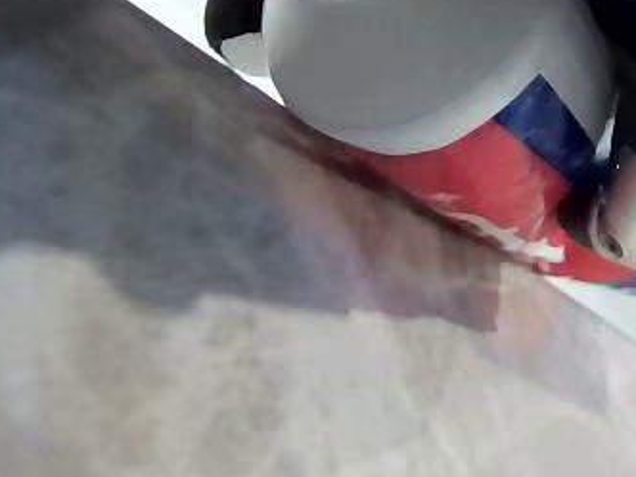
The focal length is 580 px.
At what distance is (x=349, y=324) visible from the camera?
0.273 feet

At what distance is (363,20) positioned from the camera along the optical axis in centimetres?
6.3

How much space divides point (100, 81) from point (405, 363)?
57mm

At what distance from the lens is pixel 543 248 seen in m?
0.106

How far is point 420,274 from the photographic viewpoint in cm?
10.3

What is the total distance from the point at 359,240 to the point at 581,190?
3.7cm

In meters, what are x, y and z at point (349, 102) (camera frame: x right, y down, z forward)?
(0.004, -0.016, 0.067)

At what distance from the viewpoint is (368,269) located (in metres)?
0.092

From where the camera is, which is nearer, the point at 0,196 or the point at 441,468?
the point at 0,196

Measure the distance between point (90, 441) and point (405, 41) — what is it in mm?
48

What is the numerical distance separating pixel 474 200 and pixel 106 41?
5.6 cm

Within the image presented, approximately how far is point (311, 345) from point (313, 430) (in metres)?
0.010

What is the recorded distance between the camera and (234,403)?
0.065 m

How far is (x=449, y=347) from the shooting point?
0.101m

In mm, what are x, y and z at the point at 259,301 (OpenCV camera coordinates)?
(-7, 7, 74)

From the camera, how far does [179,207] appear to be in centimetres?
7.4

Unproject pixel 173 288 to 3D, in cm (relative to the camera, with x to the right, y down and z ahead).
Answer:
(-1.5, 0.5, 6.7)

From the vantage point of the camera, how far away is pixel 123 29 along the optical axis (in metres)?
0.085

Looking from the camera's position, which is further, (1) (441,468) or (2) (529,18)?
(1) (441,468)

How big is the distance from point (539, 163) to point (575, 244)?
1.14 inches
